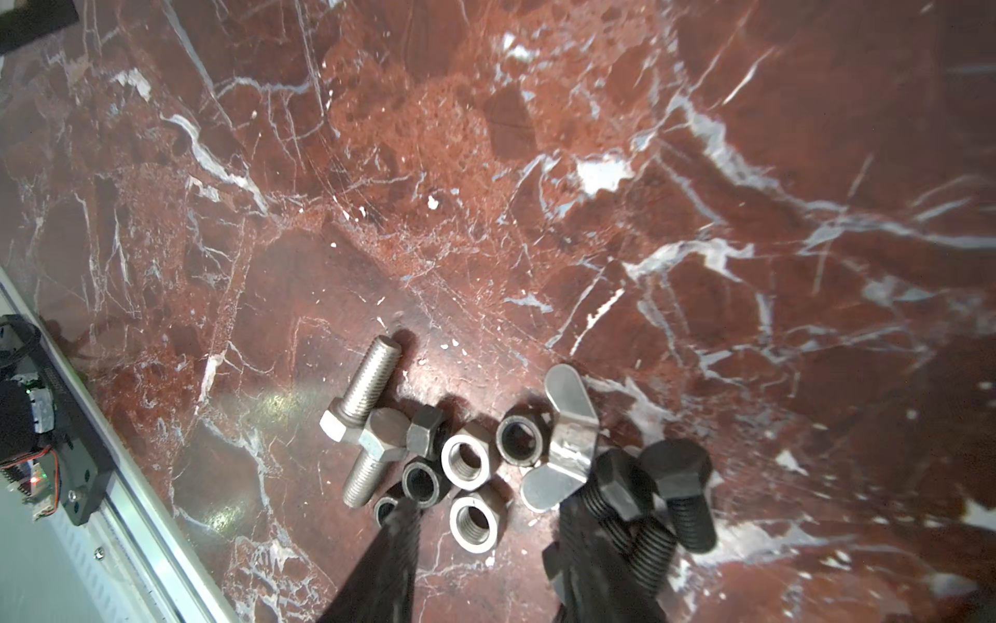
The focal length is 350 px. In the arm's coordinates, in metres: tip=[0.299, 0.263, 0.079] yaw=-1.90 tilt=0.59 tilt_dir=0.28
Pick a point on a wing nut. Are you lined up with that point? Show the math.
Wing nut: pixel (566, 432)
Spot straight below the gripper: (535, 446)
Error right in the image ~ 0.014 m
Error up in the image ~ 0.008 m
Image right, in the arm's axes = (cos(yaw), sin(yaw)) = (cos(-1.90), sin(-1.90)) = (-0.323, -0.946)
Image up, in the arm's axes = (-sin(yaw), cos(yaw)) = (0.946, -0.323)
Move = error right * image right + error up * image up = 0.014 * (-0.323, -0.946) + 0.008 * (0.946, -0.323) = (0.003, -0.016) m
Target = tip + move = (0.299, 0.263) + (0.003, -0.016) = (0.302, 0.247) m
Length of the move = sqrt(0.003**2 + (-0.016)**2) = 0.016 m
Lined up (within 0.02 m)? 0.016 < 0.02, so yes
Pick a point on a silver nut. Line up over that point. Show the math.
Silver nut: pixel (473, 523)
Spot straight below the gripper: (535, 446)
Error right in the image ~ -0.032 m
Error up in the image ~ -0.040 m
Image right, in the arm's axes = (cos(yaw), sin(yaw)) = (cos(-1.90), sin(-1.90)) = (-0.323, -0.946)
Image up, in the arm's axes = (-sin(yaw), cos(yaw)) = (0.946, -0.323)
Move = error right * image right + error up * image up = -0.032 * (-0.323, -0.946) + (-0.040) * (0.946, -0.323) = (-0.028, 0.043) m
Target = tip + move = (0.299, 0.263) + (-0.028, 0.043) = (0.271, 0.306) m
Length of the move = sqrt((-0.028)**2 + 0.043**2) = 0.051 m
Already lined up (within 0.02 m)? 0.051 >= 0.02, so no
